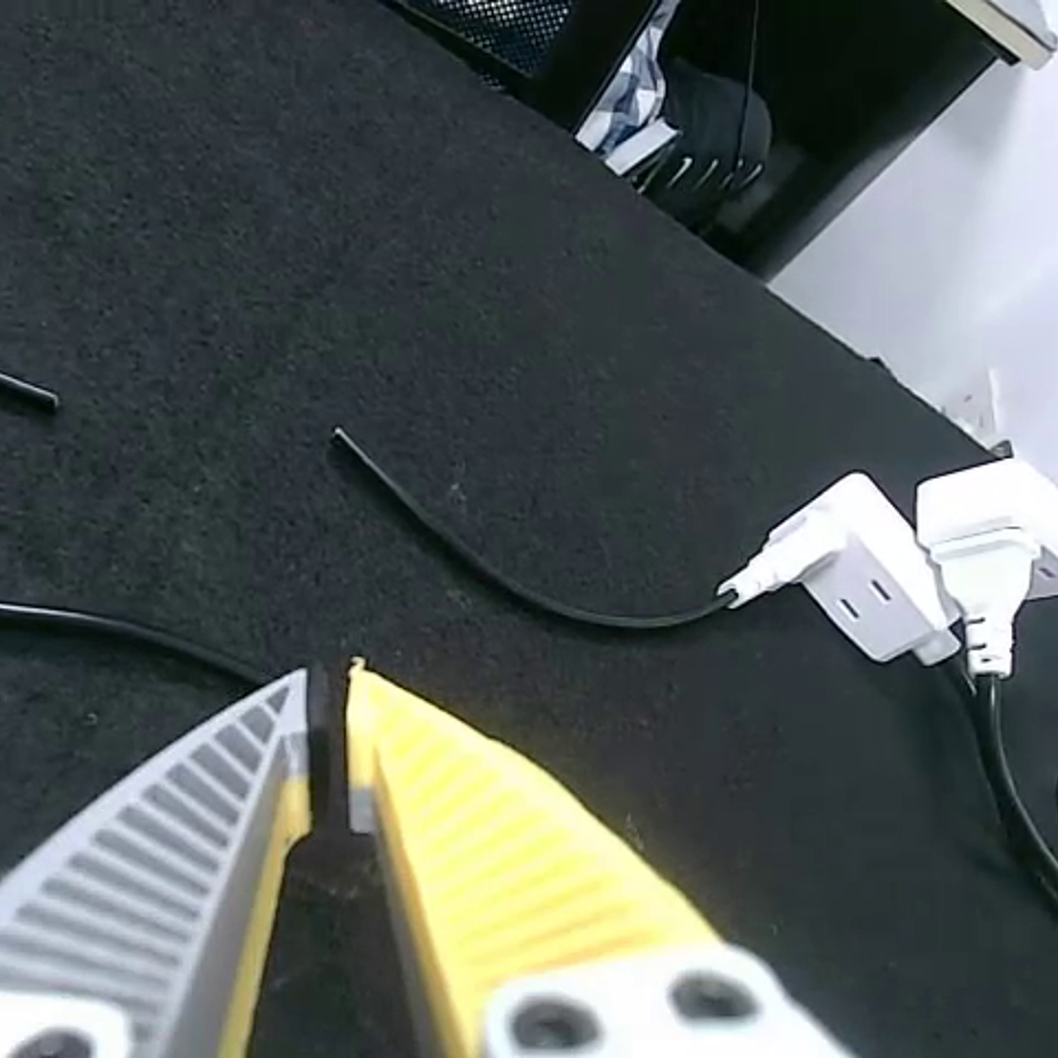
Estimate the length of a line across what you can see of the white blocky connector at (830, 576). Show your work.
Physical span ~ 4.8 cm
Edge pixels: (784, 523), (897, 653)
Span in the image = sqrt((897 - 784)**2 + (653 - 523)**2) = 172 px
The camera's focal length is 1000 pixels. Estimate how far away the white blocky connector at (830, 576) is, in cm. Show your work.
Distance = focal length * physical span / span in the image = 1000 * 4.8 / 172 = 27.9 cm
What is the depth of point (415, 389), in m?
0.27
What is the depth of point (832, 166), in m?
1.54
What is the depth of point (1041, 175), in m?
1.42
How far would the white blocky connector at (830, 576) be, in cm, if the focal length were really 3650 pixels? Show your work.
Distance = focal length * physical span / span in the image = 3650 * 4.8 / 172 = 101.9 cm
